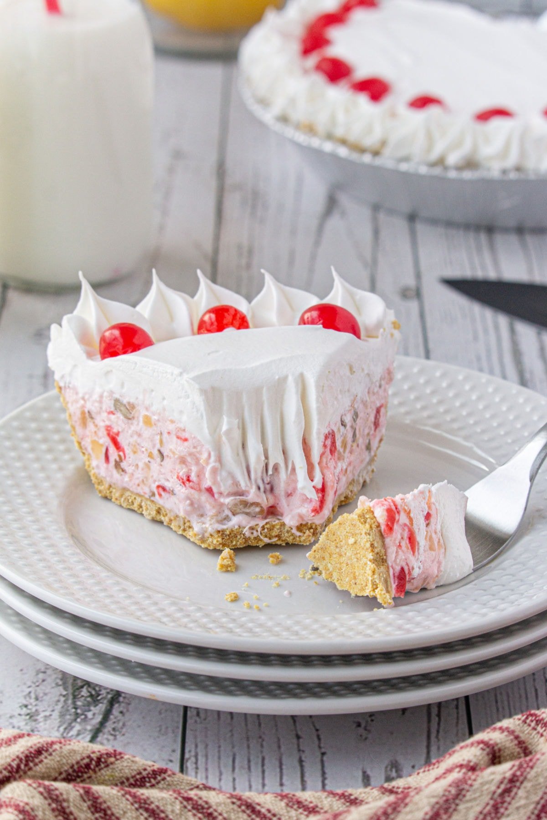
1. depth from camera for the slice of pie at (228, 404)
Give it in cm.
It's roughly 50.7 centimeters from the lens.
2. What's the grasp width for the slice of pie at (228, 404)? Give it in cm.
Roughly 10.4 centimeters.
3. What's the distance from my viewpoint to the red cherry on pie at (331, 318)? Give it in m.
0.540 meters, roughly.
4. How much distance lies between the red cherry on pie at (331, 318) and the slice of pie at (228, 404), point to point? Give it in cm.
5.4 centimeters or so.
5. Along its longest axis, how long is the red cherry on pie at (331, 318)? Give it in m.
around 0.019 meters
